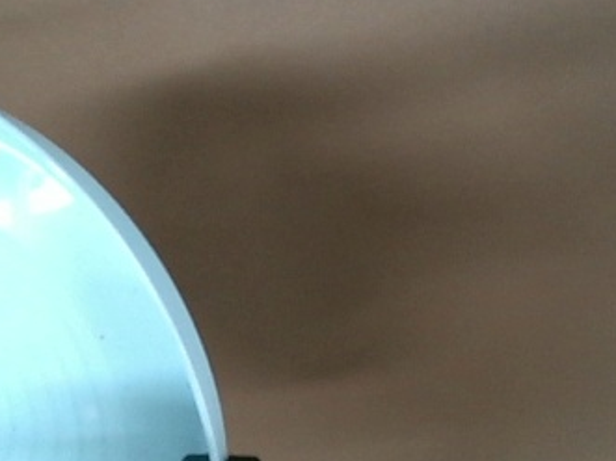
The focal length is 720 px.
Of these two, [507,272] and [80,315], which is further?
[507,272]

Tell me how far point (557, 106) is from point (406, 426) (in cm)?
21.6

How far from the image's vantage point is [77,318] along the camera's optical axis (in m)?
0.174

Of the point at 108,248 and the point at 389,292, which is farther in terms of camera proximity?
the point at 389,292

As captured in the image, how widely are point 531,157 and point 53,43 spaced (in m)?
0.266

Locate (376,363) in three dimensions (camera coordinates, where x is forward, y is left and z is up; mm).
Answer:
(444, -42, -82)

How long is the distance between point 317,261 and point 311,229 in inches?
0.79

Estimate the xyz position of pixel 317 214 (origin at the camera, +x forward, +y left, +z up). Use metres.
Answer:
(0.412, -0.005, 0.009)

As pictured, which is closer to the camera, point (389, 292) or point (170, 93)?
point (170, 93)

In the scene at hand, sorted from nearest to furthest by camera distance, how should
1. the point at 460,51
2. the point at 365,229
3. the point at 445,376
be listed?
the point at 460,51 < the point at 365,229 < the point at 445,376

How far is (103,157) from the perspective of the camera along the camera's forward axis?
1.350 ft

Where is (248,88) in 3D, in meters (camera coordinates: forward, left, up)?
(0.389, 0.032, 0.077)

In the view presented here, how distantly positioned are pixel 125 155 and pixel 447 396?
0.243m

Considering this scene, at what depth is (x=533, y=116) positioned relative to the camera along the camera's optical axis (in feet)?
1.251

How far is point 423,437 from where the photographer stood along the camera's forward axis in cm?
46.1

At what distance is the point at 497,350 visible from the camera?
43.3cm

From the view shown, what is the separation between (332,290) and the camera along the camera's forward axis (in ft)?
1.406

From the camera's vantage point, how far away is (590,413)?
443 mm

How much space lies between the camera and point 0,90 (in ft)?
1.320

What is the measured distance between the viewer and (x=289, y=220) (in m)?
0.415

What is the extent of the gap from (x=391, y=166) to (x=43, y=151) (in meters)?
0.271

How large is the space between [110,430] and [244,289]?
0.839ft

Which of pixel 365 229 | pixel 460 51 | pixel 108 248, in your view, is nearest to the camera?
pixel 108 248
